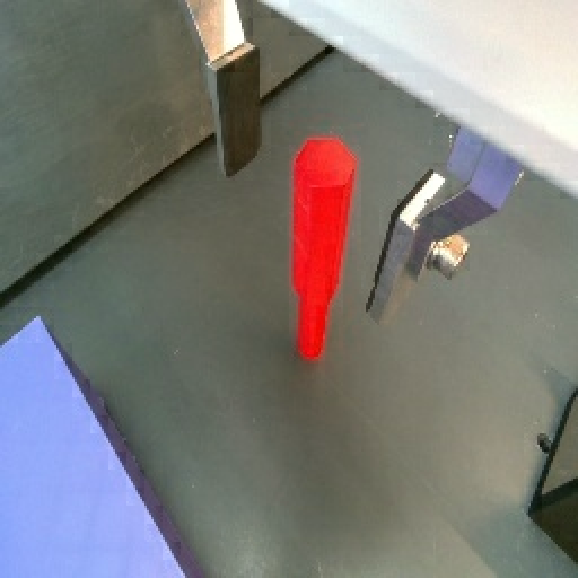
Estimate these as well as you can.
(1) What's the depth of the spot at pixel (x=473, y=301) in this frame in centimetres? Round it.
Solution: 22 cm.
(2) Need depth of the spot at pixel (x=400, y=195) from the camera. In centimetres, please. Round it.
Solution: 26 cm.
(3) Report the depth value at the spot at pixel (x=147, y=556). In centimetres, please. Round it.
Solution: 11 cm.
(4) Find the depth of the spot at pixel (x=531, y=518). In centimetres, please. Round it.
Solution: 16 cm.
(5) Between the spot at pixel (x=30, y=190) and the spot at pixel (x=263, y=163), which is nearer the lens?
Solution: The spot at pixel (x=30, y=190).
